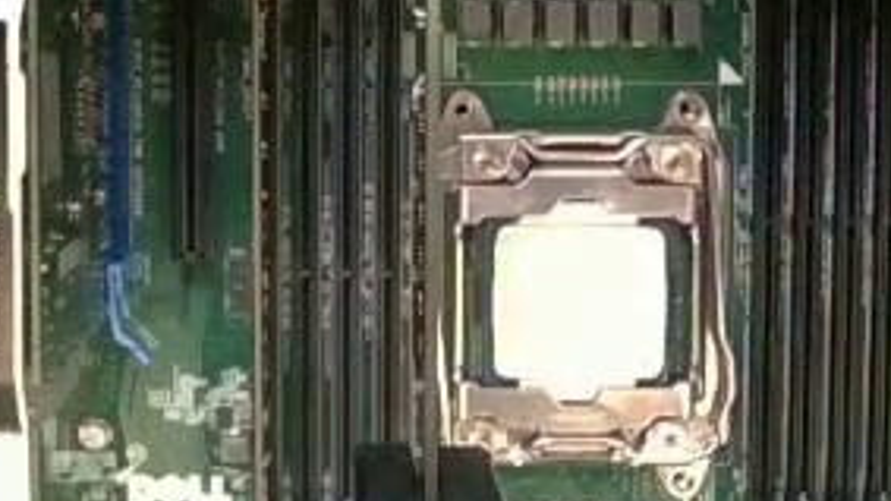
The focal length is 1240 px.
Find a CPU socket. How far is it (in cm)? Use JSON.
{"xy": [587, 285], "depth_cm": 30.4}
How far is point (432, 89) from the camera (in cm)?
30.6
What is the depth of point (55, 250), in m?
0.253
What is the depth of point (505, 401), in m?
0.308
